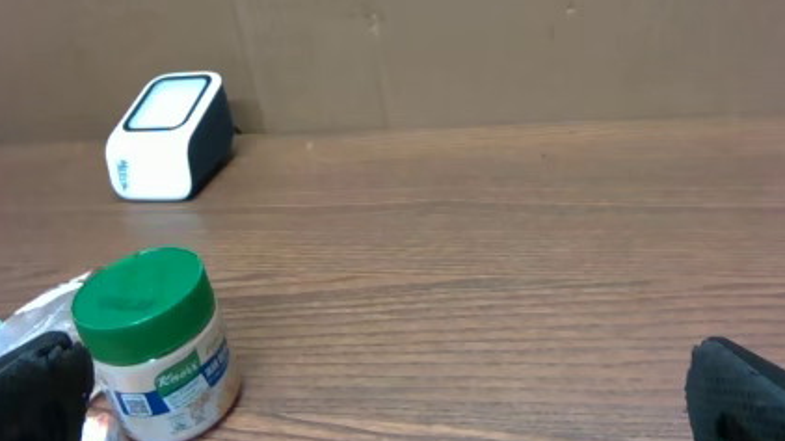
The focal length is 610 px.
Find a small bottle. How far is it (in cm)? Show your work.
Location: (142, 307)
Opposite edges: (124, 259), (197, 435)
Apparent size = sqrt((197 - 124)^2 + (435 - 259)^2) = 191 px
Physical size ≈ 9.9 cm
Depth = focal length * physical size / apparent size = 610 * 9.9 / 191 = 31.6 cm
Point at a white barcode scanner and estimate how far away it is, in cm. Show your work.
Location: (168, 149)
Opposite edges: (110, 135), (231, 135)
Apparent size = 231 - 110 = 121 px
Physical size ≈ 11.5 cm
Depth = focal length * physical size / apparent size = 610 * 11.5 / 121 = 58.0 cm
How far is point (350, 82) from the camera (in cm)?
64.5
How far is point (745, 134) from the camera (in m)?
0.537
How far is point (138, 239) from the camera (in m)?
0.517
